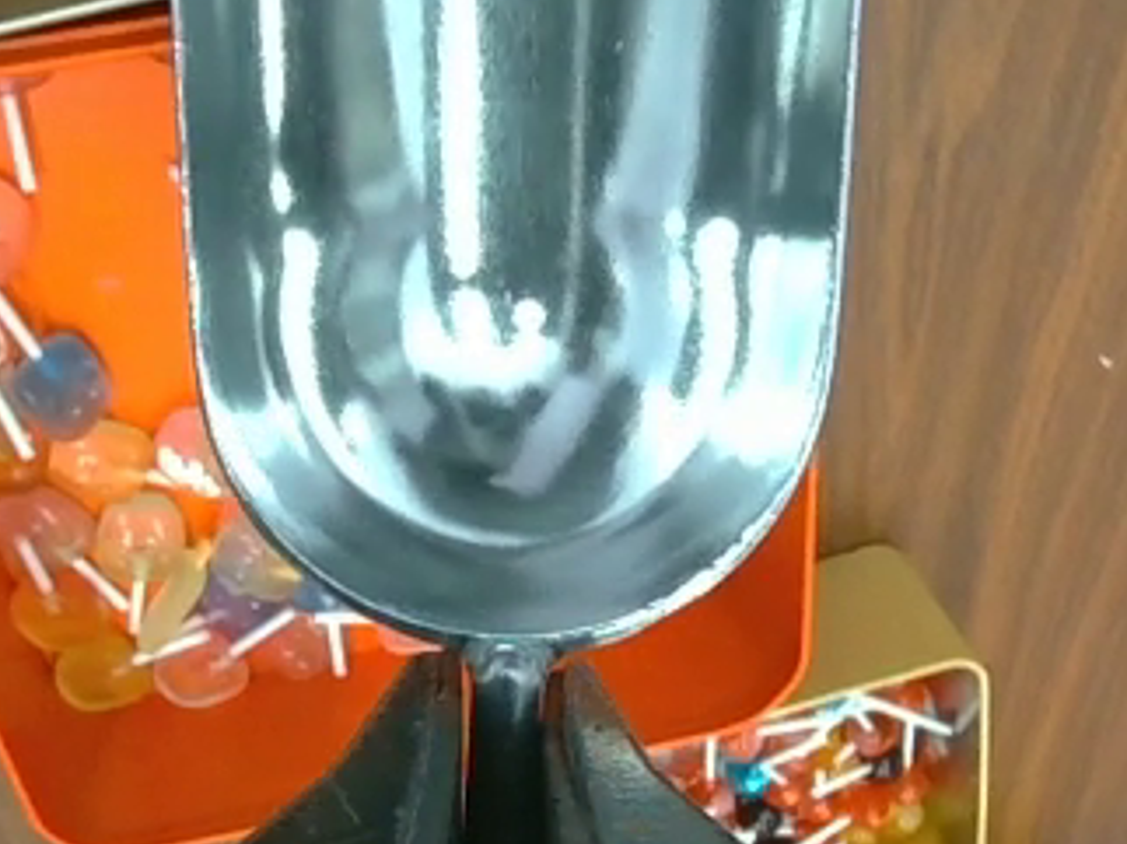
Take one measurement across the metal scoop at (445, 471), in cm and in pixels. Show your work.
True size ≈ 5.2 cm
Edge pixels: (229, 471), (799, 471)
Apparent size = 799 − 229 = 570 px
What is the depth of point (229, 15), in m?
0.112
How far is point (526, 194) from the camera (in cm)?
11.7
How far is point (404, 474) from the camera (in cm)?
12.6
